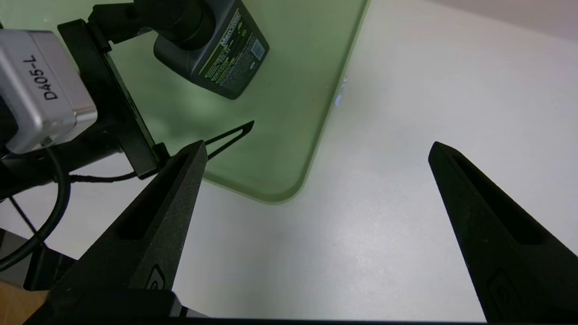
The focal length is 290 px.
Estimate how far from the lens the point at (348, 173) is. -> 0.283 m or so.
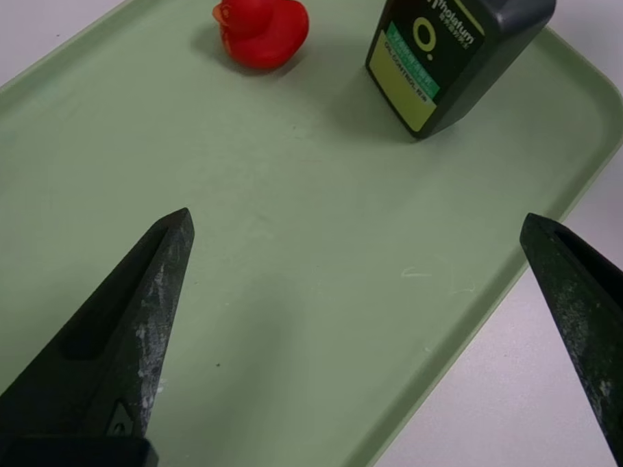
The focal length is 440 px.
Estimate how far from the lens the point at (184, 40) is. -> 0.264 m or so.
